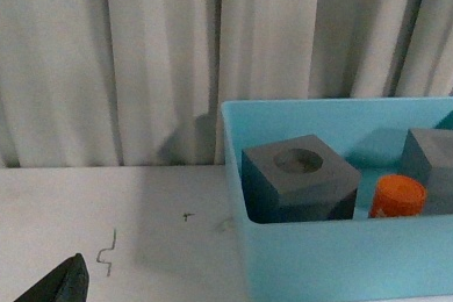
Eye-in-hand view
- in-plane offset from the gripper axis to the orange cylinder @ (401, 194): Right: 16 cm / down: 18 cm
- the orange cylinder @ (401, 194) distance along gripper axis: 29 cm
